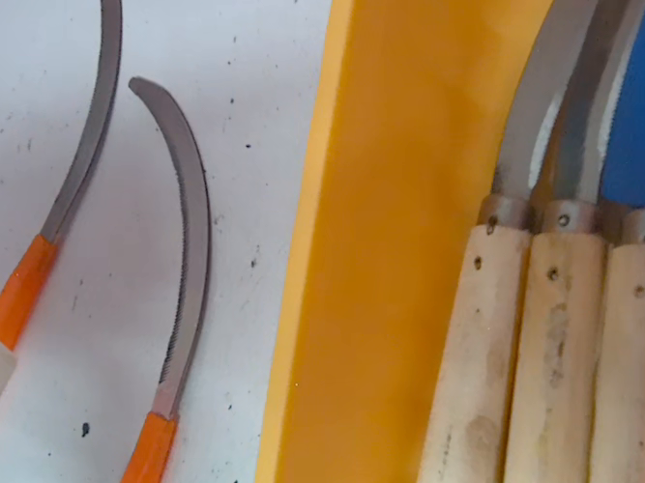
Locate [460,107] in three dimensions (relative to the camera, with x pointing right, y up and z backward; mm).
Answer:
(43, 38, -205)

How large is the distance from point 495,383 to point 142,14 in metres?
0.279

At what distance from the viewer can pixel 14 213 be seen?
41.8cm

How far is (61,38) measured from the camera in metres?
0.415

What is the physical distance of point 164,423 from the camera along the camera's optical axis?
11.68 inches

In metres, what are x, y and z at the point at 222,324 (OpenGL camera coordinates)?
(-0.044, -0.035, -0.288)

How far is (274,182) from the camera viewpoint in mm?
283

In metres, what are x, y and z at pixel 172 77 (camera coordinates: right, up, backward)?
(-0.074, 0.074, -0.341)

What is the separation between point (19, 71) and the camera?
0.441m

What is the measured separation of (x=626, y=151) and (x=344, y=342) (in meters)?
0.091

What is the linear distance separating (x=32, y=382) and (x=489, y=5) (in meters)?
0.309

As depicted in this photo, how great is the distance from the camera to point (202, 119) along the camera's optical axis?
1.050 feet

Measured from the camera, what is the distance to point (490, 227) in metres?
0.191

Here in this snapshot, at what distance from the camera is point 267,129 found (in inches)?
11.44

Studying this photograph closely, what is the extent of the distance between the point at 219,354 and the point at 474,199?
135mm

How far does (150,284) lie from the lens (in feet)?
1.062

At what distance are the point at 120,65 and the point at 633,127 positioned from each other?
28.1 centimetres

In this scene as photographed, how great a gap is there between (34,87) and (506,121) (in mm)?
323
